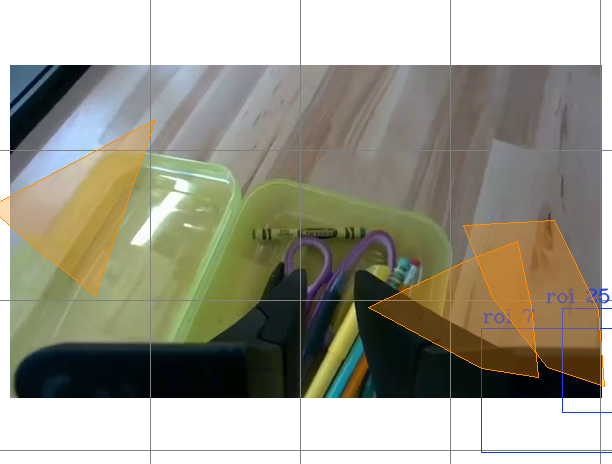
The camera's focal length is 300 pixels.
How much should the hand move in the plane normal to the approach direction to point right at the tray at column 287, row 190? 1.0 inches left, 0.5 inches up
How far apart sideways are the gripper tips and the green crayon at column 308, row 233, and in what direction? 0.4 inches left
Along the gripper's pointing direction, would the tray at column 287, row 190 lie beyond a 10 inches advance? no
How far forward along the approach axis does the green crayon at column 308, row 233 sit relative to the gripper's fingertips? 4.2 inches
